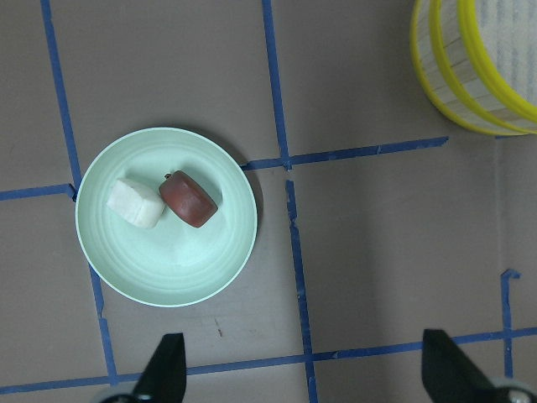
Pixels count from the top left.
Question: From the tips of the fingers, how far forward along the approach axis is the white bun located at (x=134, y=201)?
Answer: 0.249 metres

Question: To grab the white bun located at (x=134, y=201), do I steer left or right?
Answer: Left

